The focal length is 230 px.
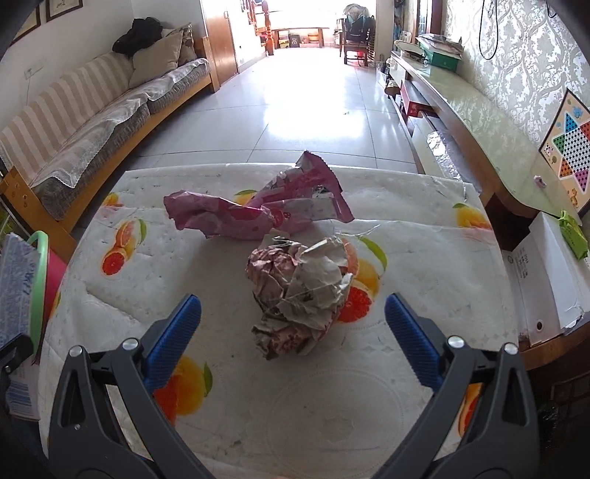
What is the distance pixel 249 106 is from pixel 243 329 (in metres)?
1.628

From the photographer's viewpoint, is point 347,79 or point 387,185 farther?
point 347,79

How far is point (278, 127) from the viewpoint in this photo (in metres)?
1.193

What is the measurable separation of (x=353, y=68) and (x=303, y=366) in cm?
281.7

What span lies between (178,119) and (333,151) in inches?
49.85

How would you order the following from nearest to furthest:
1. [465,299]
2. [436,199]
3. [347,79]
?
[465,299] < [436,199] < [347,79]

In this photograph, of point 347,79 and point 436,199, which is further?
point 347,79

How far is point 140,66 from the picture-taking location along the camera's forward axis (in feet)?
3.802

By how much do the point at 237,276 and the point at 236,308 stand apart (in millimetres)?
28

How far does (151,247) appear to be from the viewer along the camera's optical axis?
0.204 metres

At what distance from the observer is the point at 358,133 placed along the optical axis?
1114 mm

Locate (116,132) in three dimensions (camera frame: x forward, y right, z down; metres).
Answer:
(0.826, -0.922, -0.515)

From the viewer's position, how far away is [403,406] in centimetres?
10.8

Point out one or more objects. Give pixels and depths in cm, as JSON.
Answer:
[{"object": "crumpled pink wrapper", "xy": [258, 214], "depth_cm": 17.5}, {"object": "table", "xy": [424, 265], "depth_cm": 17.1}, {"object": "crumpled paper ball", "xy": [301, 291], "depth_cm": 12.0}]

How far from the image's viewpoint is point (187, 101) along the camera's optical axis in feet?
5.586

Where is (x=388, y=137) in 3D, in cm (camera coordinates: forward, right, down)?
(109.4, 52.2, -51.3)

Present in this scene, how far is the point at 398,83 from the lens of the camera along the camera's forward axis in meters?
1.077

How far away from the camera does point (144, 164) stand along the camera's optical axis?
1.112 metres
